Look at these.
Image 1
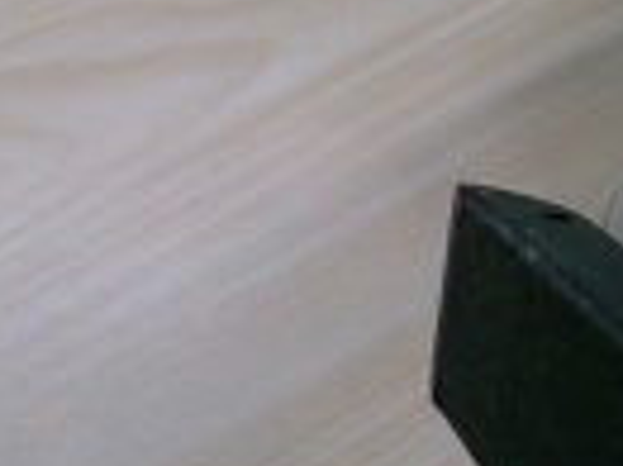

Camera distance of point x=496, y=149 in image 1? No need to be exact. About 247 mm.
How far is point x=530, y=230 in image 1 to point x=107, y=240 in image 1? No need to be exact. It comes to 114 mm.
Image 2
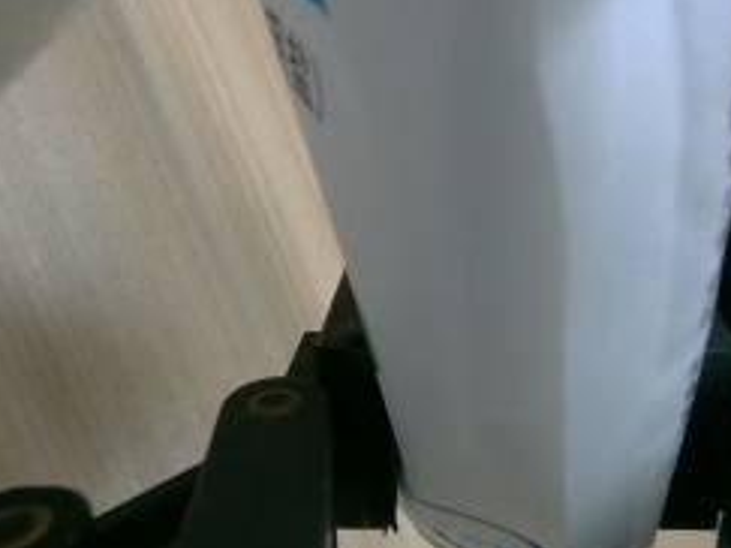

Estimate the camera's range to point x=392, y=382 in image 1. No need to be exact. I'd estimate 202 mm.
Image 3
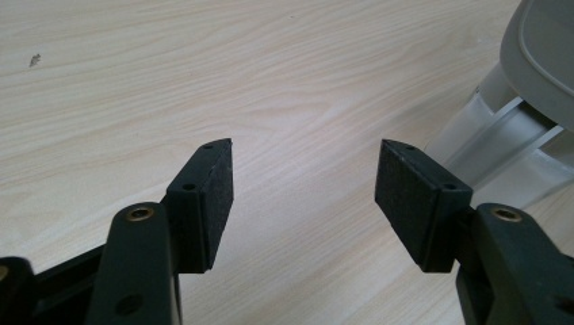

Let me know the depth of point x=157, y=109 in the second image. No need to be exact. Its depth is about 190 mm.
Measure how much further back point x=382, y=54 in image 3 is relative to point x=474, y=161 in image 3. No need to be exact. Approximately 149 mm.
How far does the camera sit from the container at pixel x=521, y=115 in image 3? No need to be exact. That's 134 mm.
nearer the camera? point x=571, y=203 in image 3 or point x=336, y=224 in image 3 The closer one is point x=336, y=224 in image 3.
